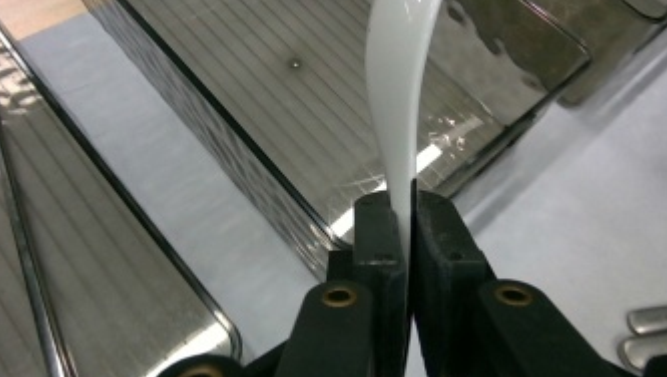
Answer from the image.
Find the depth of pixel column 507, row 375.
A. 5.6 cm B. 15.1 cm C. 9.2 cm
A. 5.6 cm
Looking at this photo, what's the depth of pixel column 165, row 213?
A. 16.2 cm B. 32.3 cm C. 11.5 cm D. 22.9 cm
D. 22.9 cm
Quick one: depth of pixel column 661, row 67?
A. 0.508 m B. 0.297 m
B. 0.297 m
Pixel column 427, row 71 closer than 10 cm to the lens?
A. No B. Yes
A. No
